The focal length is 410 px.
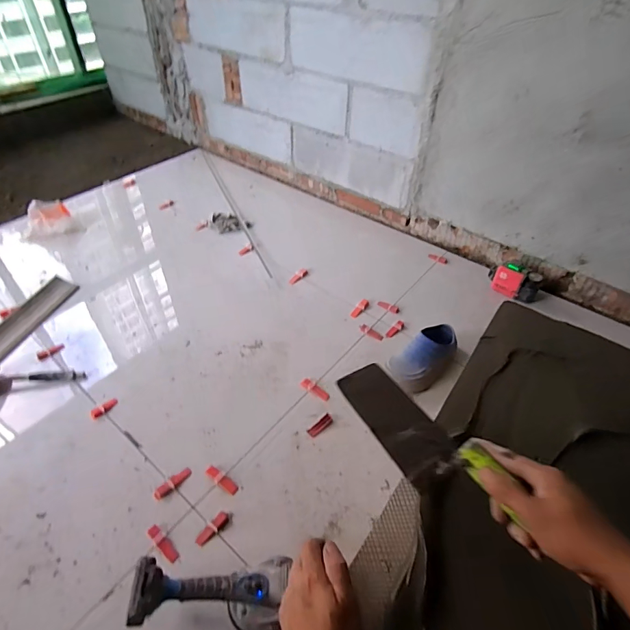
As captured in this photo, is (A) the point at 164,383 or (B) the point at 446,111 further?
(B) the point at 446,111

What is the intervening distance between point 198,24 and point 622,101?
166.0cm

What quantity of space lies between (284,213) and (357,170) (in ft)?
1.189

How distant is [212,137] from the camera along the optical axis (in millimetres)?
2110

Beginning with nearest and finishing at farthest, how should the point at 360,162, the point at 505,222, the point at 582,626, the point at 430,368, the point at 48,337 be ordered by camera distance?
the point at 582,626 → the point at 430,368 → the point at 48,337 → the point at 505,222 → the point at 360,162

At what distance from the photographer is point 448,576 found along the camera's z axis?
1.641 feet

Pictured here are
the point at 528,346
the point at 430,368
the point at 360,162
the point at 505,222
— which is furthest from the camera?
the point at 360,162

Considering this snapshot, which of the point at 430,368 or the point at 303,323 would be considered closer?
the point at 430,368

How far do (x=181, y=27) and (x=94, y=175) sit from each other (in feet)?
2.692

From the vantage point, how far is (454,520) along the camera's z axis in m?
0.528

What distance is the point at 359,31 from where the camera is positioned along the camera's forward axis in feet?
4.258

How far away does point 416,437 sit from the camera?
0.542 meters

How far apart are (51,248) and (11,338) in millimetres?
563

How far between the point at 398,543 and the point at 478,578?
97 millimetres

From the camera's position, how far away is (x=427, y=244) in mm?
1592

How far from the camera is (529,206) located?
1302 millimetres

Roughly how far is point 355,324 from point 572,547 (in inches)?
37.23

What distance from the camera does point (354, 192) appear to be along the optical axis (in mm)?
1739

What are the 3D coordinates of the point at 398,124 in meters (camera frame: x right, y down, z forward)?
(0.293, -0.667, 1.410)

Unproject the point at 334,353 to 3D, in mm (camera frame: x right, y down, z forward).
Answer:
(58, 113, 1225)

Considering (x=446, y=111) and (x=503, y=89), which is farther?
(x=446, y=111)

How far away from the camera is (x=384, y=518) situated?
55.7 centimetres

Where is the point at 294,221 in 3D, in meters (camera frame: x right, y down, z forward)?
(-0.087, -0.400, 1.726)
